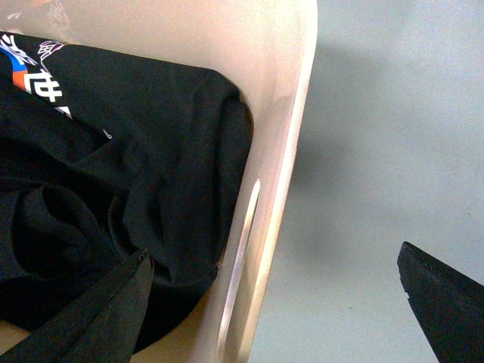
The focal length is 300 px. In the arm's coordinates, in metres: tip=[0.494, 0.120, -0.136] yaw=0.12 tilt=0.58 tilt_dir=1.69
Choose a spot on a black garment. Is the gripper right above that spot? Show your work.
Black garment: pixel (147, 158)
Where the gripper would land: (265, 252)
Gap right in the image ≈ -0.088 m
Gap up in the image ≈ 0.052 m
Image right, in the arm's axes = (cos(yaw), sin(yaw)) = (cos(0.12), sin(0.12)) = (0.993, 0.120)
Image up, in the arm's axes = (-sin(yaw), cos(yaw)) = (-0.120, 0.993)
Move = gap right × image right + gap up × image up = -0.088 × (0.993, 0.120) + 0.052 × (-0.120, 0.993) = (-0.094, 0.041) m
Target = tip + move = (0.494, 0.120) + (-0.094, 0.041) = (0.400, 0.161) m
Length of the move = √((-0.094)² + 0.041²) = 0.103 m
Lined up (within 0.02 m)? 0.103 ≥ 0.02, so no
